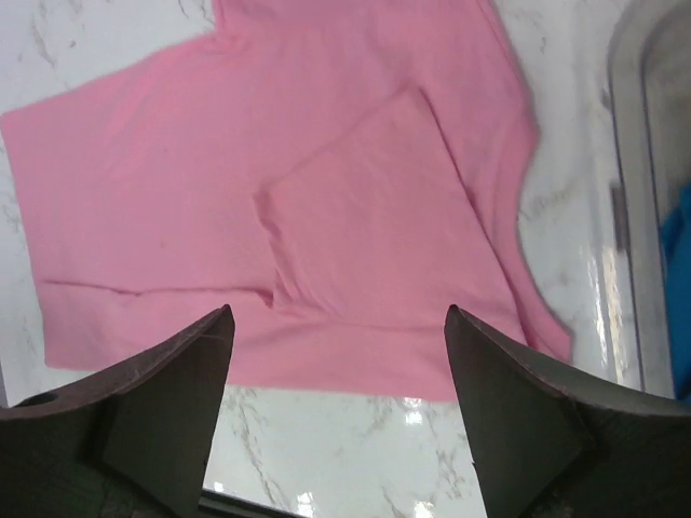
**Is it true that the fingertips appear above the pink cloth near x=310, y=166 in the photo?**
no

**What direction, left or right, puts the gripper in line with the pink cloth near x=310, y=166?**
left

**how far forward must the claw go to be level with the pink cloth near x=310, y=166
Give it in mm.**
about 222 mm

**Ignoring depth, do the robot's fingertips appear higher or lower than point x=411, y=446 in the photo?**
higher

